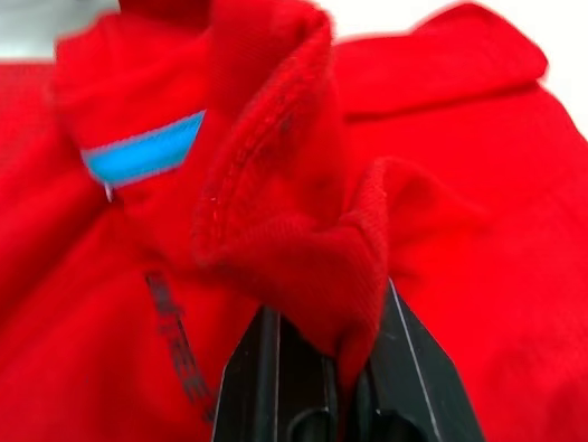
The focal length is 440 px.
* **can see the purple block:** N
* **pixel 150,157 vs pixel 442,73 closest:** pixel 150,157
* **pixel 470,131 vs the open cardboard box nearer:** not in the image
